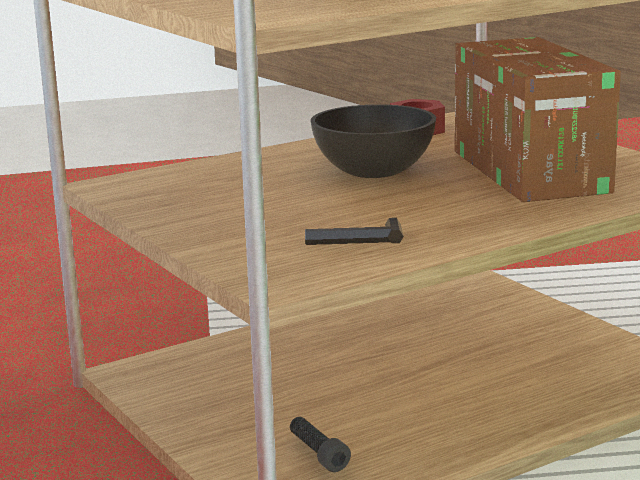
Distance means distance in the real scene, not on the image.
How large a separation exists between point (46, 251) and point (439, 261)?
0.587 meters

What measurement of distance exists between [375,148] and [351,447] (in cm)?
19.3

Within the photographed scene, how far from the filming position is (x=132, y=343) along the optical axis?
95.5cm

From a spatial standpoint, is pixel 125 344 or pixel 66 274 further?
pixel 125 344

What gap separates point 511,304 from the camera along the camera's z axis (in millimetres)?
978

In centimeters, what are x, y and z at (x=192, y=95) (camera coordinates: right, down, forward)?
(-54.1, -61.4, 521.5)

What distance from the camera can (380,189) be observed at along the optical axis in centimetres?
80.6

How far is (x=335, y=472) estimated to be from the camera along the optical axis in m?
0.738

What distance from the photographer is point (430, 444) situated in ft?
2.516

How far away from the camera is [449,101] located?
4.499 meters

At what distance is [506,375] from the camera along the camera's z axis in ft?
2.810

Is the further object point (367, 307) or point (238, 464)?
point (367, 307)

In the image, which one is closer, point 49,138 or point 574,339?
point 49,138

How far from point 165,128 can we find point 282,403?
392.9 centimetres

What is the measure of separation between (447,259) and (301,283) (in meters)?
0.086

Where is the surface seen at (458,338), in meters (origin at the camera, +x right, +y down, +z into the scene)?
(0.104, 0.074, 0.918)

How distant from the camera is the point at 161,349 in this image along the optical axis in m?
0.915

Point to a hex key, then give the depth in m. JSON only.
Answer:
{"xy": [356, 234], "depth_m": 0.703}

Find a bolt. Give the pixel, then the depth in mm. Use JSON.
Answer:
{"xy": [321, 445], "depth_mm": 737}
